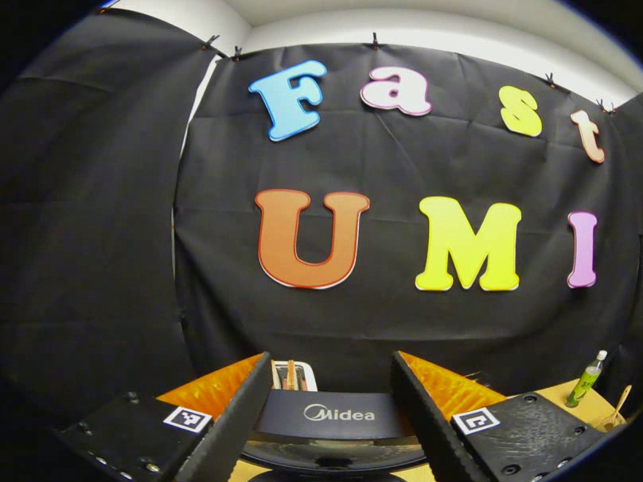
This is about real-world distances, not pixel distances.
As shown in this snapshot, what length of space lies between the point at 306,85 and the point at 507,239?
836 mm

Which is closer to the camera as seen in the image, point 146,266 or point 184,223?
point 146,266

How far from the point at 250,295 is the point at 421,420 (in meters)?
0.643

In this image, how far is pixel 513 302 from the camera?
57.5cm

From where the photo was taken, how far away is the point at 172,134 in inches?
25.13

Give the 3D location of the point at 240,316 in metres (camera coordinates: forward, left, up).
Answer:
(0.669, 0.233, -0.242)

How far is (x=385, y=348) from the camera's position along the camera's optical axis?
625 mm

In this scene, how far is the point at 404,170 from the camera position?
651 mm

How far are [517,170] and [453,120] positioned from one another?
26.9 cm

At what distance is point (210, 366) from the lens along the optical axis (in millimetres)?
708

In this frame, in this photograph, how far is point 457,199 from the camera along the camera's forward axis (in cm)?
62.5

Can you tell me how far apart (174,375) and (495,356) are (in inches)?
41.11

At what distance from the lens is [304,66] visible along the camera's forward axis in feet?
2.309

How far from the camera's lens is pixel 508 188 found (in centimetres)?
59.5

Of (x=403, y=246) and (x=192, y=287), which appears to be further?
(x=192, y=287)

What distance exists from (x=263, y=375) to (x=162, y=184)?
74.0 centimetres

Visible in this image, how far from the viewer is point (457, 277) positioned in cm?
61.3

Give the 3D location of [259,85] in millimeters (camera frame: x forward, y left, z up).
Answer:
(719, 228, 620)

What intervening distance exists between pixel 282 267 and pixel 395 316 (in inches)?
13.31

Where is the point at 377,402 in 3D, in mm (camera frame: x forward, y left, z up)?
(113, -30, -102)
